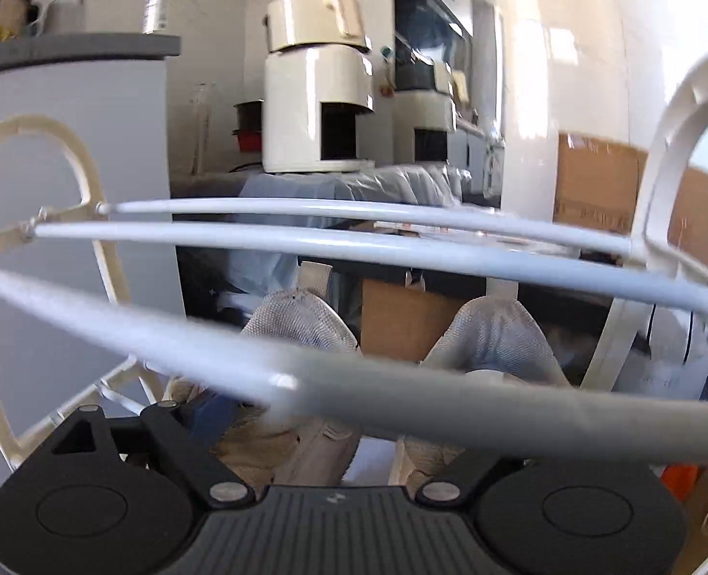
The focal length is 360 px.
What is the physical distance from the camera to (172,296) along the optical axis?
0.542 meters

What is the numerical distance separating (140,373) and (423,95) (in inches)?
42.21

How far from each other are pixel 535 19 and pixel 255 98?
3.079ft

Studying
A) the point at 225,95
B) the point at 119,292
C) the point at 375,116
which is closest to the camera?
the point at 119,292

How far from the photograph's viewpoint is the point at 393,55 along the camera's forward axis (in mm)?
844

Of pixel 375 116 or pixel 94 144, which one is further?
pixel 375 116

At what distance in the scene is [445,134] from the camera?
108.7 cm

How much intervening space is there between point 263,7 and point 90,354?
1.249m

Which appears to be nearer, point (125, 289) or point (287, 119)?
point (125, 289)

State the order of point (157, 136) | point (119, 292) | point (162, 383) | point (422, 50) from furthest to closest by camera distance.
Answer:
point (422, 50) → point (157, 136) → point (162, 383) → point (119, 292)

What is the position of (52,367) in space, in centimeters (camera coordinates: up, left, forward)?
(-11.2, 43.4, 37.3)

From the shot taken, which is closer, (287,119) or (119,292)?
(119,292)

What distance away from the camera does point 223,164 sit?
914 millimetres

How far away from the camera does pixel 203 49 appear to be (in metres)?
0.940

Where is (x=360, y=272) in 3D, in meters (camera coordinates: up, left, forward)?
(0.019, -0.008, 0.441)

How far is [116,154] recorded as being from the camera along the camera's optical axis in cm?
40.6

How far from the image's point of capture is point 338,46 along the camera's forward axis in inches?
22.02

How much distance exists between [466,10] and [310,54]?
1.866m

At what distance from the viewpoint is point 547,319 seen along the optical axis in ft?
1.096

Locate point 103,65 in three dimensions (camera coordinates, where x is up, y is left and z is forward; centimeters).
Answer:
(31.9, 34.7, 34.2)

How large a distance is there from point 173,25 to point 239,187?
75.8 centimetres

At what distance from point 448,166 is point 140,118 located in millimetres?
906

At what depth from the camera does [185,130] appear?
77.1 centimetres
